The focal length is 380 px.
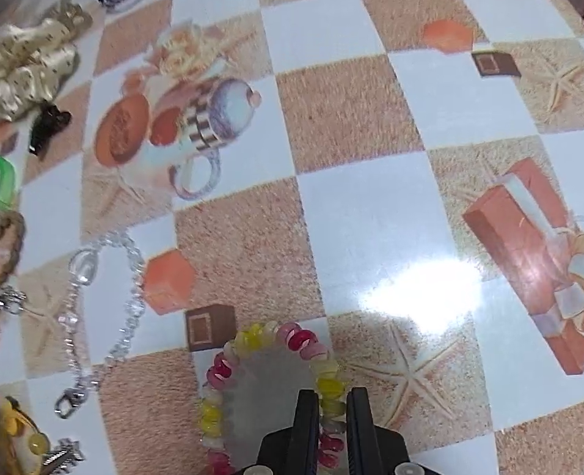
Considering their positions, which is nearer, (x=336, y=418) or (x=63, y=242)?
(x=336, y=418)

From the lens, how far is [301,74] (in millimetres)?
196

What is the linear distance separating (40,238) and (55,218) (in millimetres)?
18

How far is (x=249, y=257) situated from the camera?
0.566 feet

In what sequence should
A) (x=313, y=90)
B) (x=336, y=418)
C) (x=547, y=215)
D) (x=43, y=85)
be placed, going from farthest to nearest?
(x=43, y=85) > (x=313, y=90) > (x=547, y=215) > (x=336, y=418)

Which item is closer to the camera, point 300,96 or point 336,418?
point 336,418

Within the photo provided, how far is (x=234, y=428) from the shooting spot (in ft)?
0.492

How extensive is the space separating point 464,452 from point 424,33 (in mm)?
224

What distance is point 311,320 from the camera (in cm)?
16.0

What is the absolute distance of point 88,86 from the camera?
9.24 inches

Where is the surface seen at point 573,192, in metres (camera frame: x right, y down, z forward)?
(0.137, -0.030, 0.149)

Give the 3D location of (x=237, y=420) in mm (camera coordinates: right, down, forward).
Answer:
(-26, 79, 151)

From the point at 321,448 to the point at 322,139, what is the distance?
0.455 feet

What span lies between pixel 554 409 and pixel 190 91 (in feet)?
0.837

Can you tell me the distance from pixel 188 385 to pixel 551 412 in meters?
0.171

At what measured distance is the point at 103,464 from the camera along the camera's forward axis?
160 mm

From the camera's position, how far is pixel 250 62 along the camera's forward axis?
0.675 feet

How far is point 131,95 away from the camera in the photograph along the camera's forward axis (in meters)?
0.220

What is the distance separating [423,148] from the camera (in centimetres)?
17.1

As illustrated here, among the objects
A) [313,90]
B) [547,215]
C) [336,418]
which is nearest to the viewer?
[336,418]

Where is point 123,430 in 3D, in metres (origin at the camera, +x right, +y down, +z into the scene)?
(-0.091, 0.095, 0.163)

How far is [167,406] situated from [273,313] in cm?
7.0

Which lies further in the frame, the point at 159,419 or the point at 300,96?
the point at 300,96
